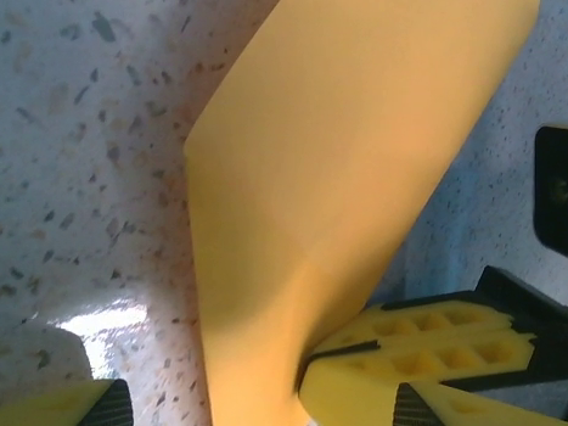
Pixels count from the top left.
camera depth of the spot at column 446, row 290 ... 216 mm.
camera-to-spot at column 371, row 171 distance ... 135 mm.
viewer distance to the spot at column 161, row 307 ... 102 mm.
depth reading for the spot at column 276, row 73 ... 105 mm.
